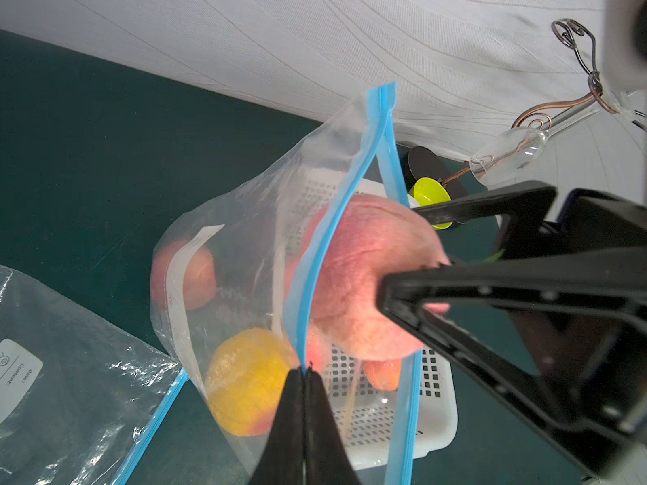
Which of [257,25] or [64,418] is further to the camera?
[257,25]

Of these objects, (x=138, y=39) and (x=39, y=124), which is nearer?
(x=39, y=124)

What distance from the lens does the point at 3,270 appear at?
0.940ft

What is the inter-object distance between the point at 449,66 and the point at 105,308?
2.225 ft

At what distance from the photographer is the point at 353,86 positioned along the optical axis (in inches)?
21.29

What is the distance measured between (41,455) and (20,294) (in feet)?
0.524

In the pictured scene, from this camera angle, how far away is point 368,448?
0.326 meters

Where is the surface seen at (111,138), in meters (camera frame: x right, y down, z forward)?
(-0.317, -0.145, 0.381)

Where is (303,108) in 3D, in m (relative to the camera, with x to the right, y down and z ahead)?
(-0.045, -0.268, 0.569)

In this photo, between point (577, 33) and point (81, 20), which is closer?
point (81, 20)

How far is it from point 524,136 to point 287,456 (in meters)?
0.521

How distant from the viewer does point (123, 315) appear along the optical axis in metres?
0.329

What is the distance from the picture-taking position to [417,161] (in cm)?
66.9

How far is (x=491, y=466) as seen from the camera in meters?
0.518

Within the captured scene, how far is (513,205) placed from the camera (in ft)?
0.446

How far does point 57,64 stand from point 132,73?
9.6 centimetres

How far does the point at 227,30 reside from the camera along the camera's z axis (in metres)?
0.408

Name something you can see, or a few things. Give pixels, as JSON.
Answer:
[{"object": "bag", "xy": [251, 235]}, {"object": "yellow fruit", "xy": [247, 378]}, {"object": "zip", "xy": [327, 235]}]
